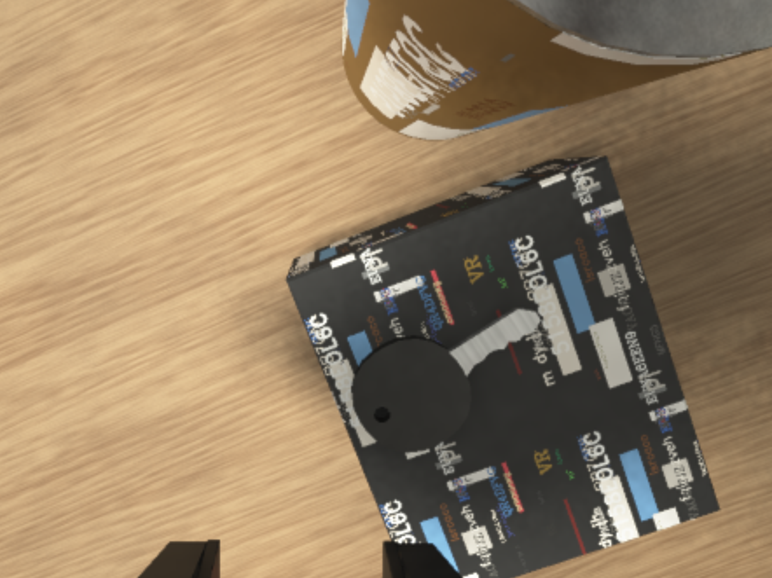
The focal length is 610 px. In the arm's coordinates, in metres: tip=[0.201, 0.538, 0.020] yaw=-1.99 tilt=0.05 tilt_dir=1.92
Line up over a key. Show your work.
Key: at (427, 383)
Going straight down, the gripper lands at: (312, 400)
Offset right in the image ≈ 0.029 m
Offset up in the image ≈ 0.022 m
Image right, in the arm's axes = (cos(yaw), sin(yaw)) = (cos(-1.99), sin(-1.99)) = (-0.407, -0.913)
Image up, in the arm's axes = (-sin(yaw), cos(yaw)) = (0.913, -0.407)
Move = offset right · image right + offset up · image up = 0.029 · (-0.407, -0.913) + 0.022 · (0.913, -0.407) = (0.008, -0.035) m
Target = tip + move = (0.201, 0.538) + (0.008, -0.035) = (0.209, 0.503) m
Distance to move = √(0.008² + (-0.035)²) = 0.036 m
Lined up to begin with (within 0.02 m)? 0.036 ≥ 0.02, so no
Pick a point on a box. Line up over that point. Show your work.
Box: at (542, 402)
Going straight down, the gripper lands at: (312, 400)
Offset right in the image ≈ 0.058 m
Offset up in the image ≈ 0.016 m
Image right, in the arm's axes = (cos(yaw), sin(yaw)) = (cos(-1.99), sin(-1.99)) = (-0.407, -0.913)
Image up, in the arm's axes = (-sin(yaw), cos(yaw)) = (0.913, -0.407)
Move = offset right · image right + offset up · image up = 0.058 · (-0.407, -0.913) + 0.016 · (0.913, -0.407) = (-0.009, -0.059) m
Target = tip + move = (0.201, 0.538) + (-0.009, -0.059) = (0.192, 0.479) m
Distance to move = √((-0.009)² + (-0.059)²) = 0.060 m
Lined up to begin with (within 0.02 m)? 0.060 ≥ 0.02, so no
